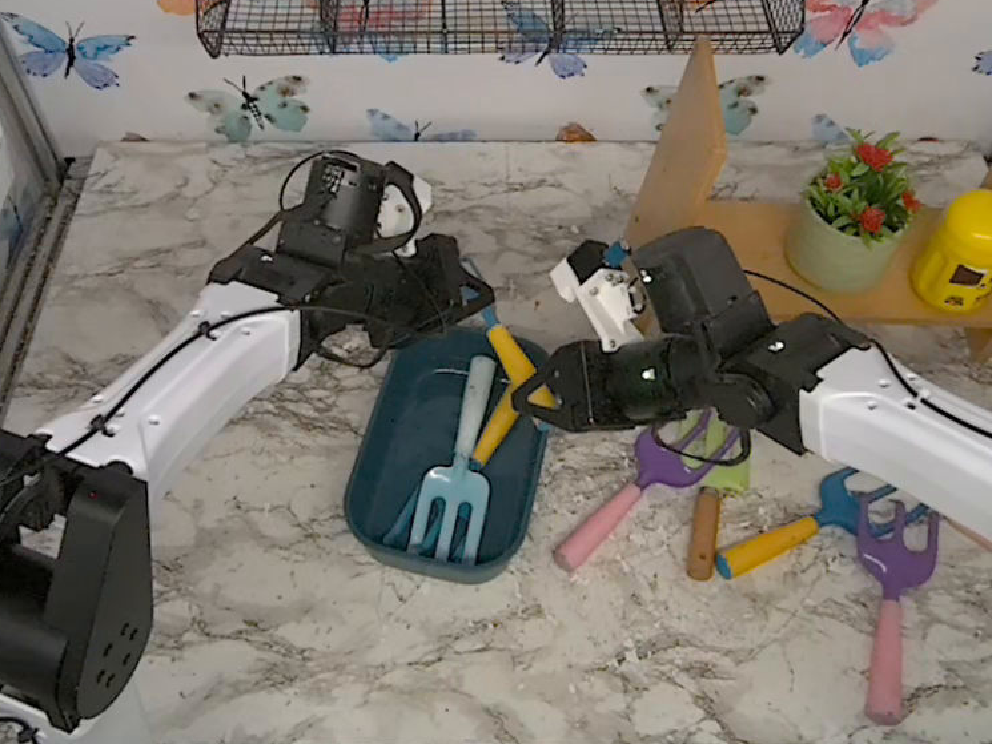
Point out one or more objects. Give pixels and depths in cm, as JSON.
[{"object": "potted red flower plant", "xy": [867, 168], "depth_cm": 90.1}, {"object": "yellow canister", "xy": [979, 233], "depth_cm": 92.1}]
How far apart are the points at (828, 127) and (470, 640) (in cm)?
75.9
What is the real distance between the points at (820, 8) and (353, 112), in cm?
55.6
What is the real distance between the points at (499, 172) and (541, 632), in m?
0.555
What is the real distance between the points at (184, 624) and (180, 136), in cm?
61.7
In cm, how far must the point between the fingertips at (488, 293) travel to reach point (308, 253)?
21.7
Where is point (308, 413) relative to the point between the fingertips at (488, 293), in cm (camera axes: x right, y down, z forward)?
-18.0, 12.5, 13.3
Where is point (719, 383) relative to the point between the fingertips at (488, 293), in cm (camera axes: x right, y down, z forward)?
14.8, 5.1, -23.1
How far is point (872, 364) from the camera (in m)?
0.602
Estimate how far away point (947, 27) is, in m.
1.127
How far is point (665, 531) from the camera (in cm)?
93.3
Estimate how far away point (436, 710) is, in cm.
83.7
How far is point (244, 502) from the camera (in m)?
0.949
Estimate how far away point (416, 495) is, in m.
0.941
